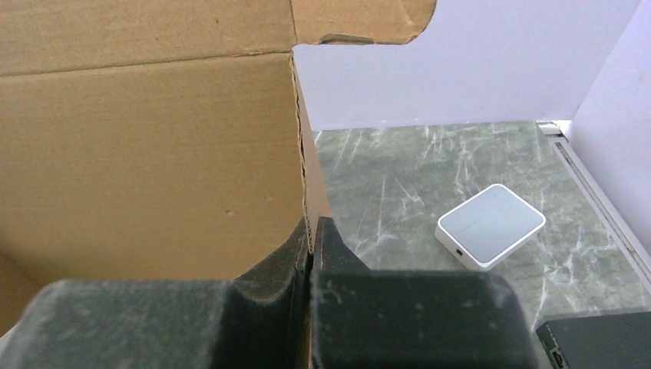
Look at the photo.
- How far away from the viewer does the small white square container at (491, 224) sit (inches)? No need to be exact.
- That's 14 inches.
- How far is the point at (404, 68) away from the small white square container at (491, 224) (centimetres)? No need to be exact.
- It comes to 23 centimetres.
